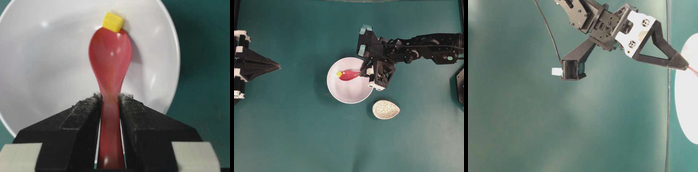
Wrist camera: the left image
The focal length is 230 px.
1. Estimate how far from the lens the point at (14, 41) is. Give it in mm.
206 millimeters.
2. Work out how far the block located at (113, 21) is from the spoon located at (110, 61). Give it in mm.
44 millimeters.
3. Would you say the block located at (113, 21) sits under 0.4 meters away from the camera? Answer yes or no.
Yes.
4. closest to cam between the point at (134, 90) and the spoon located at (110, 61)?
The spoon located at (110, 61).
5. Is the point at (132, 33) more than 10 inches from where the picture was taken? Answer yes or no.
No.
